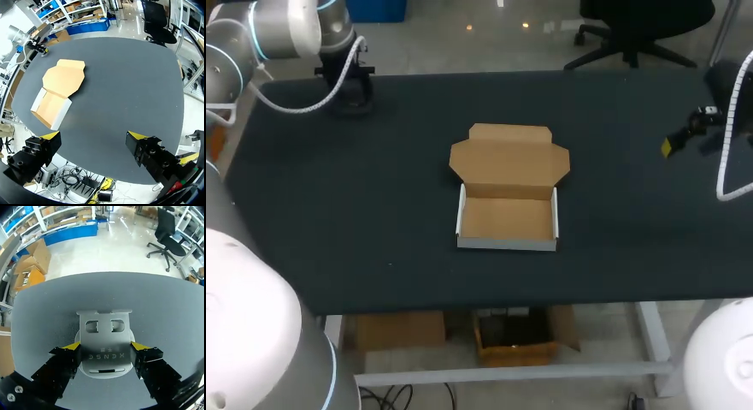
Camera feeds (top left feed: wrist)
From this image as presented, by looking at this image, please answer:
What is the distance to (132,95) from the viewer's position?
319 mm

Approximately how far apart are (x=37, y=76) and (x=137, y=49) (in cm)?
67.5

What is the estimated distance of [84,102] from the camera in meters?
0.348

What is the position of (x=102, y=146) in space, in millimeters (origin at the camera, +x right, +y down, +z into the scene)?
(3, 153, 279)

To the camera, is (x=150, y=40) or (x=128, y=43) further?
(x=150, y=40)

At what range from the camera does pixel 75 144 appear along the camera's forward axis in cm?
29.9

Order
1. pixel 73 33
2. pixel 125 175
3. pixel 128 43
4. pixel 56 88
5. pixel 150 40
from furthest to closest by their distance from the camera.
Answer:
pixel 73 33 > pixel 150 40 > pixel 128 43 > pixel 56 88 > pixel 125 175

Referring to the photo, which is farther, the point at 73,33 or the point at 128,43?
the point at 73,33

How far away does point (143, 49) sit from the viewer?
382 mm

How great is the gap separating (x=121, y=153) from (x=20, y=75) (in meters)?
1.822

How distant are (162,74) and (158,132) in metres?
0.245

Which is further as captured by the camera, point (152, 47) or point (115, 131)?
point (152, 47)

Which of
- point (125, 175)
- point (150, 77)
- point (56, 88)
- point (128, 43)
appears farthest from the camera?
point (128, 43)

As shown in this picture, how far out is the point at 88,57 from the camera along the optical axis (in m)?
0.435

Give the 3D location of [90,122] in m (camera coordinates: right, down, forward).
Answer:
(-0.043, 0.075, 0.317)

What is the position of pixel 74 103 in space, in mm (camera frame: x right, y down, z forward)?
(-113, 6, 357)

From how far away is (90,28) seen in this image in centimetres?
173.3

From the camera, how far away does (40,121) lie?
36.6 centimetres

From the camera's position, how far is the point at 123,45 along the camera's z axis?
41.7 centimetres

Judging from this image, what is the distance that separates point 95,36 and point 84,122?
86.04 inches

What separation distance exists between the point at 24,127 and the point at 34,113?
5.512 ft

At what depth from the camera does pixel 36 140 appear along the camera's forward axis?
61 millimetres

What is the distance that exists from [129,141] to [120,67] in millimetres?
341
